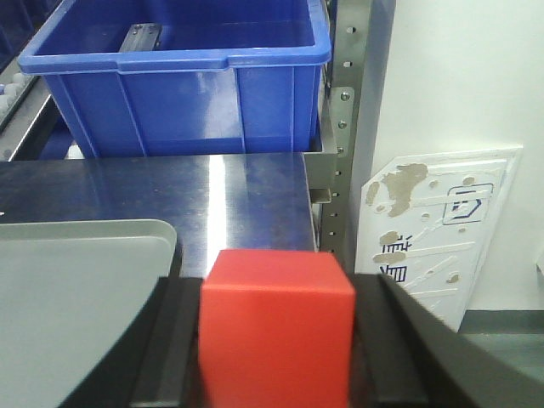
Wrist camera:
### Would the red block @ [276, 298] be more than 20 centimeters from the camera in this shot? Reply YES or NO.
NO

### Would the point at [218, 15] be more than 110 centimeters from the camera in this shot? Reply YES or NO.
NO

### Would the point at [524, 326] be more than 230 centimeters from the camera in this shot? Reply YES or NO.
NO

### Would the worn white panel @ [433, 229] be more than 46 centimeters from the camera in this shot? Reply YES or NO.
YES

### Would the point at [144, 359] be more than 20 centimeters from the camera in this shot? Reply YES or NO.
NO

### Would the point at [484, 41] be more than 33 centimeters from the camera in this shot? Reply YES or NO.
YES

